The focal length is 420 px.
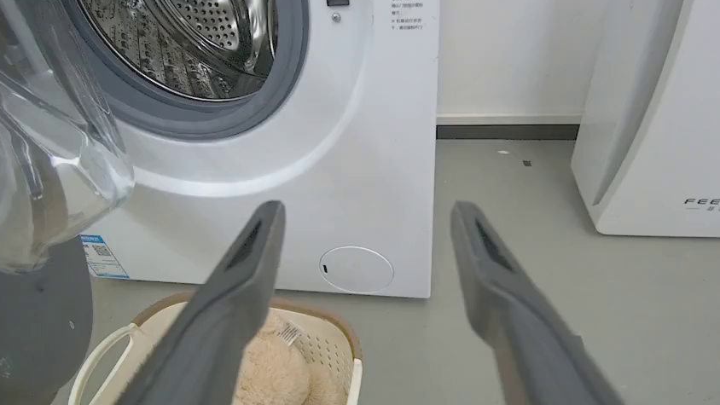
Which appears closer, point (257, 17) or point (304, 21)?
point (304, 21)

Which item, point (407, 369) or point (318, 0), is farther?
point (407, 369)

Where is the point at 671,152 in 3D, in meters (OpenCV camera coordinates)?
(0.464, -0.075, 0.618)

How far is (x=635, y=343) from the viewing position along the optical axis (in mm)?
619

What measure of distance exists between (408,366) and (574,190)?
20.88 inches

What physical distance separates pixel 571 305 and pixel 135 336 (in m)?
0.64

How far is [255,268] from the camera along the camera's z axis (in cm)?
8.9

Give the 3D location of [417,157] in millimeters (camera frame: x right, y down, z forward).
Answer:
(67, -54, 495)

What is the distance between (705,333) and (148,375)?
0.79m

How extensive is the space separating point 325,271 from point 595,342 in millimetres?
418

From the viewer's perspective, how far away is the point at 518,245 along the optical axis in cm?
78.8

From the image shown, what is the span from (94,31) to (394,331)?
0.61 meters

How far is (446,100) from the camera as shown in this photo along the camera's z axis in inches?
39.50

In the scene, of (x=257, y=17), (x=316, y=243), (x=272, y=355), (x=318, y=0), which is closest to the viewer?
(x=318, y=0)

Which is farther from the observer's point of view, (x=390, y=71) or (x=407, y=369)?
(x=407, y=369)

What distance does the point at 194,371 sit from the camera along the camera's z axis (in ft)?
0.22

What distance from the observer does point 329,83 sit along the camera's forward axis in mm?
469

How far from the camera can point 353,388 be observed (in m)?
0.43

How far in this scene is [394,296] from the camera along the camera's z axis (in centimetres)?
68.7

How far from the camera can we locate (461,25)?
886 mm

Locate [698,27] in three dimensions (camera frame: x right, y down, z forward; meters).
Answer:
(0.413, -0.214, 0.495)

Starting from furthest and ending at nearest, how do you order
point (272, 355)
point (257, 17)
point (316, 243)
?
1. point (257, 17)
2. point (316, 243)
3. point (272, 355)

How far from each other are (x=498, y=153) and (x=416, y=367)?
1.926ft
